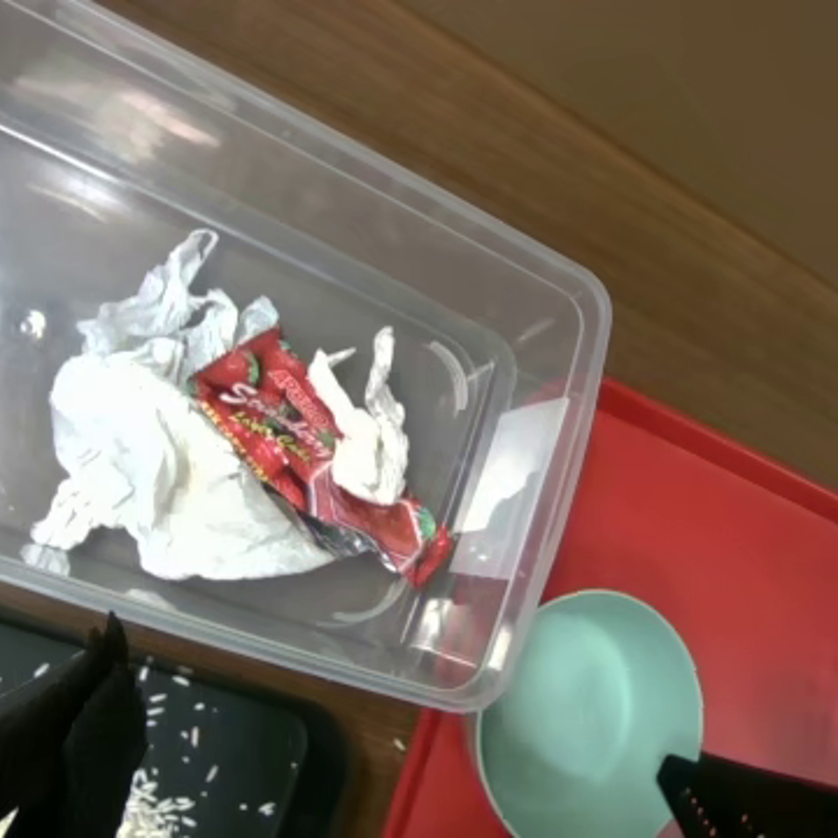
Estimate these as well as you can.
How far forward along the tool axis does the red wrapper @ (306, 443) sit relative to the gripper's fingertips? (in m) roughly 0.225 meters
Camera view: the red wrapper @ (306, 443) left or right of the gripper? left
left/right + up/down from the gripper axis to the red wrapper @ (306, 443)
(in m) left 0.087 meters, then down 0.084 meters
